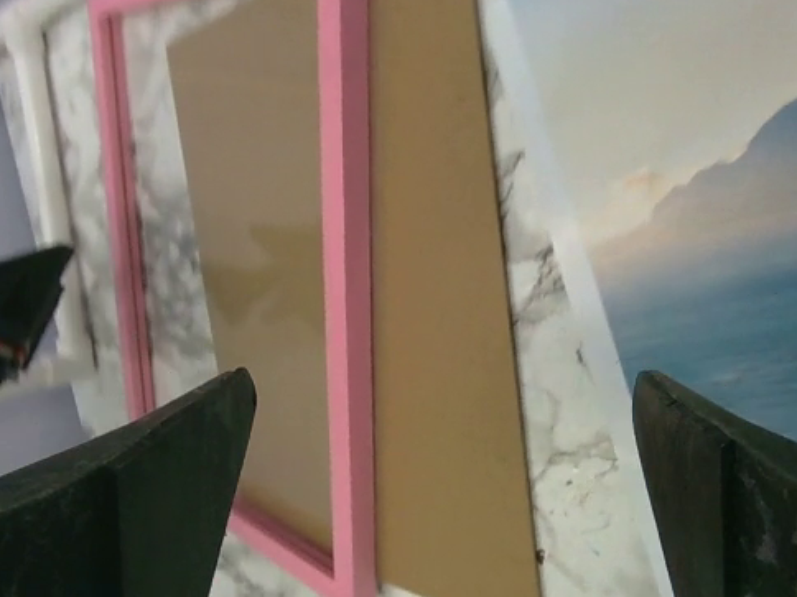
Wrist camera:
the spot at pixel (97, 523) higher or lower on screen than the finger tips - lower
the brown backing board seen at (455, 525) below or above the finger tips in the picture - below
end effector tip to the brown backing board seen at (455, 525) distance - 10.6 inches
